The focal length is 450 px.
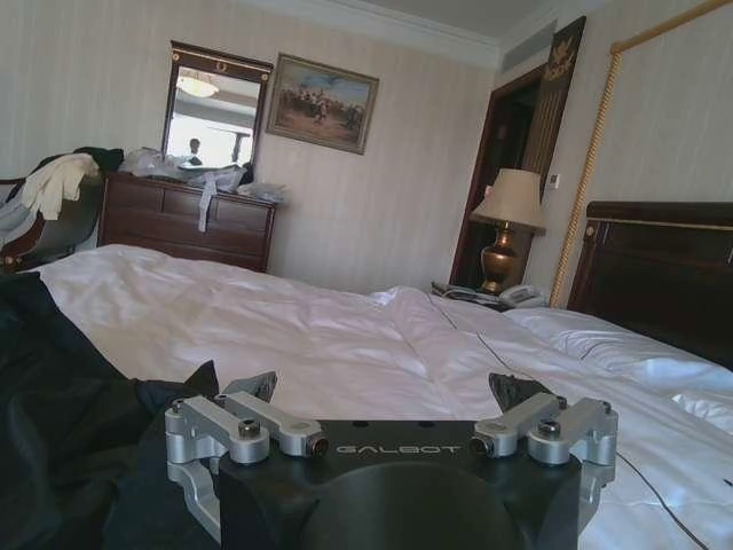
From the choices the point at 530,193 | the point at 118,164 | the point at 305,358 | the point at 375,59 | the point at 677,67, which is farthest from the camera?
the point at 375,59

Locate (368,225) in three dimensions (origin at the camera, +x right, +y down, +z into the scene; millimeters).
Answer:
(60, -450, 3856)

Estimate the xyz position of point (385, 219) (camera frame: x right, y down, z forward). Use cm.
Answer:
(20.8, -50.1, 387.0)

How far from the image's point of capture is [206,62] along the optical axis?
3.390 meters

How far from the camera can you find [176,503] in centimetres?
35.4

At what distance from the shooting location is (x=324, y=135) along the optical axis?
3.665m

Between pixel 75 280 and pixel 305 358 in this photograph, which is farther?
pixel 75 280

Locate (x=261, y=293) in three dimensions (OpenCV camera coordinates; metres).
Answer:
(-0.331, 0.054, 1.494)

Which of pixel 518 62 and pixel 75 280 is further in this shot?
pixel 518 62

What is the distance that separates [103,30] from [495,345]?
3.722 metres

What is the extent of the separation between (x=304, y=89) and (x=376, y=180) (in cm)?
92.3

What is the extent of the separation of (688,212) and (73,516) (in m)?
1.969

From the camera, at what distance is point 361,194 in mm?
3803

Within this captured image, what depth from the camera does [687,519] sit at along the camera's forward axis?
52.7cm

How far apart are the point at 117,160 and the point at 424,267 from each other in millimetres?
2529

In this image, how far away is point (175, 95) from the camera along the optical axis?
341.0 centimetres

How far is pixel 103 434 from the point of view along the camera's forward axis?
1.513 feet

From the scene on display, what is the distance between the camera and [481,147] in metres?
3.816

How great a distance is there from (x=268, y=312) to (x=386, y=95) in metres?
2.933

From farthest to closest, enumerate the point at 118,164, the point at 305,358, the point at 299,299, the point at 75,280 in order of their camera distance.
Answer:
the point at 118,164, the point at 299,299, the point at 75,280, the point at 305,358

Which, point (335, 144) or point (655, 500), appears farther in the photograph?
point (335, 144)

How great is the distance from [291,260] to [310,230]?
301 millimetres

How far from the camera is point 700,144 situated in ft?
5.563
